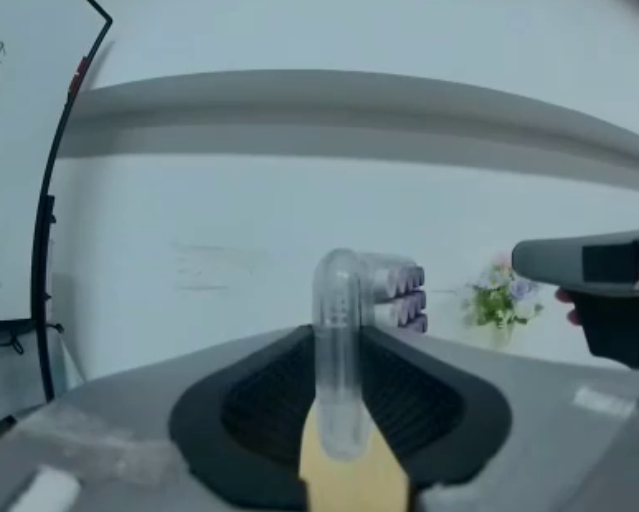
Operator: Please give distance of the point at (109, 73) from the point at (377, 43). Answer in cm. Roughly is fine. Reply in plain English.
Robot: Straight-line distance, the point at (109, 73) to the point at (377, 43): 74 centimetres.
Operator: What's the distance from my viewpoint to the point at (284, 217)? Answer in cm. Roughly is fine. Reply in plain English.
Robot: The point at (284, 217) appears at a camera distance of 60 centimetres.
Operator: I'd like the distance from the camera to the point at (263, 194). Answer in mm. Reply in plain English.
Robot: The distance between the lens and the point at (263, 194) is 605 millimetres.
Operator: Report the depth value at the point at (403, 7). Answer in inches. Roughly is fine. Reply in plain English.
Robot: The distance from the camera to the point at (403, 7) is 17 inches.
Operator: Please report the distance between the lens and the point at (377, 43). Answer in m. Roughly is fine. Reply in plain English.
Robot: The range from the camera to the point at (377, 43) is 0.43 metres.
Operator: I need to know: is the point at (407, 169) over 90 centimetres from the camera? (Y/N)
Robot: N
